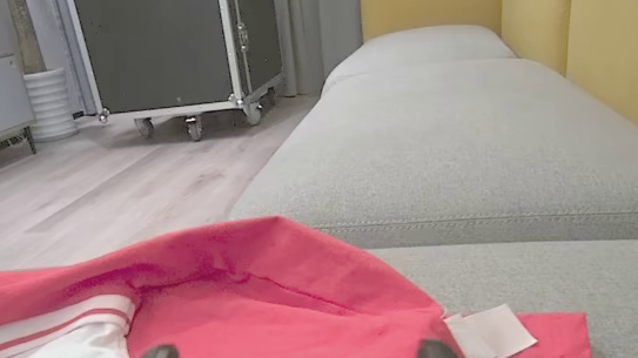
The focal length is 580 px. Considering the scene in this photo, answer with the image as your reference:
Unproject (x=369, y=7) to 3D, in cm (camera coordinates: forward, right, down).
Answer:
(284.5, 22.0, -74.4)

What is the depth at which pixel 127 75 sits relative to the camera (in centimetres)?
277.4

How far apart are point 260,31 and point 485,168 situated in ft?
8.608

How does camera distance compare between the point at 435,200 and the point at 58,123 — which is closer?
the point at 435,200

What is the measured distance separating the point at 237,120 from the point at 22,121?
3.511ft

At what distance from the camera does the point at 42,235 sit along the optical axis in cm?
174.9

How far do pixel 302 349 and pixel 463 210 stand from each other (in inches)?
16.00

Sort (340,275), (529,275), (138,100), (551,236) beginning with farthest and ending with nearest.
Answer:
(138,100)
(551,236)
(529,275)
(340,275)

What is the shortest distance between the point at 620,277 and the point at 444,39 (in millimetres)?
1877

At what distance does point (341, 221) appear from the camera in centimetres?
63.1

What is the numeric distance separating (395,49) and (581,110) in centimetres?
120.5

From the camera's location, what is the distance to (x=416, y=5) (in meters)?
2.774

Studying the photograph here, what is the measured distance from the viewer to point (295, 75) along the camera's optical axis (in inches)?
149.39

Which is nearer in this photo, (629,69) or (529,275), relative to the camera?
(529,275)

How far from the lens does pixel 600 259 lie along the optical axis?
389 mm

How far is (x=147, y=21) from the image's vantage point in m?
2.691

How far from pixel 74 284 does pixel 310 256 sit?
12.0 cm

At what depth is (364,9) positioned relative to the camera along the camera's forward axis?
287.4 cm

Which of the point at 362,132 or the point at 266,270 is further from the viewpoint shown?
the point at 362,132

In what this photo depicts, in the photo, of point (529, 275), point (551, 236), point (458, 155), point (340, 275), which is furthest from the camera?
point (458, 155)

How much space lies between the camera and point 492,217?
0.602m

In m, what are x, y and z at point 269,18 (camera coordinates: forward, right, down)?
(3.337, -0.268, -0.830)

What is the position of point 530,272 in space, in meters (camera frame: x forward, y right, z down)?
(0.374, 0.135, 0.060)
